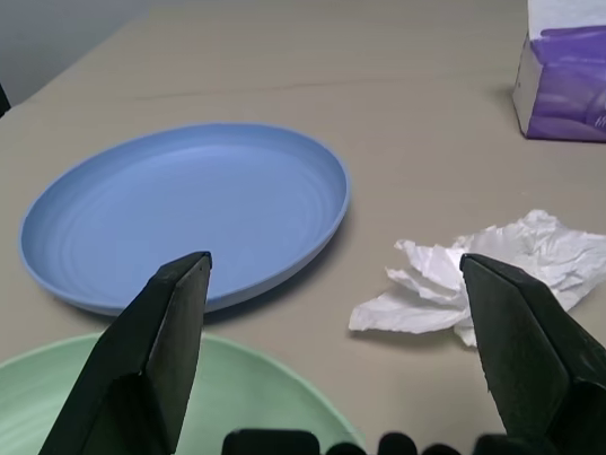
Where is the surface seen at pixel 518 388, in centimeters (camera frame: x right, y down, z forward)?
(4.3, 3.2, 8.9)

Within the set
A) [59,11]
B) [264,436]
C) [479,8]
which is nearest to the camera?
[264,436]

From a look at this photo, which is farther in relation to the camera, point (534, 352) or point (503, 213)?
point (503, 213)

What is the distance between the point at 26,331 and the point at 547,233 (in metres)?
0.249

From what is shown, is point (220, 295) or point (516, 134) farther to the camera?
point (516, 134)

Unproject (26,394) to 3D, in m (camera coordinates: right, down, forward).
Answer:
(-0.114, 0.069, 0.179)

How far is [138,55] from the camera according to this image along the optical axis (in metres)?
0.637

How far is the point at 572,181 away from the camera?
11.56 inches

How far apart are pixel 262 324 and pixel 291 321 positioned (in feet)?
0.047

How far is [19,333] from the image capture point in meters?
0.216

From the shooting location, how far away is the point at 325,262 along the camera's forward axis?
0.810ft

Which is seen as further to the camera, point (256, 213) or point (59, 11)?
point (59, 11)

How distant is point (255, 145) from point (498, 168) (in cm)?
17.5

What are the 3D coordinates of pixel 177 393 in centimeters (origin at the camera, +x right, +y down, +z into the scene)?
(-2.5, 3.3, 8.9)

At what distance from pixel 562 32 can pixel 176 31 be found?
0.626m

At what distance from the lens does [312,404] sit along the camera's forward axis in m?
0.156

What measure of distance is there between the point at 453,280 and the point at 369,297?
0.148 feet

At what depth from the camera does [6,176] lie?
14.03 inches

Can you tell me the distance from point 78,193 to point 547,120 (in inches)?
13.50

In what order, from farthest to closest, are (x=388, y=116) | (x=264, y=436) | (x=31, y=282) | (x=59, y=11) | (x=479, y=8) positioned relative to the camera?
1. (x=59, y=11)
2. (x=479, y=8)
3. (x=388, y=116)
4. (x=31, y=282)
5. (x=264, y=436)

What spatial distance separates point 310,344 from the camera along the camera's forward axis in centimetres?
20.3

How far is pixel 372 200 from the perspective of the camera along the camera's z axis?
292 millimetres

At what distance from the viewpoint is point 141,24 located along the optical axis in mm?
826
